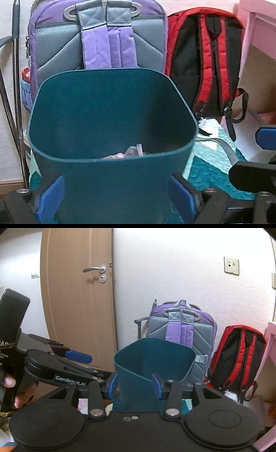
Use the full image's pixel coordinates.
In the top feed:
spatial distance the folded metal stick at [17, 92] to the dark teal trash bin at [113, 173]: 0.48 metres
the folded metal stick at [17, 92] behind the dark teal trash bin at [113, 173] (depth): 0.35 metres
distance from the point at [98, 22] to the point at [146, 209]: 0.34 metres
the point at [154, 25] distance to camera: 0.50 metres
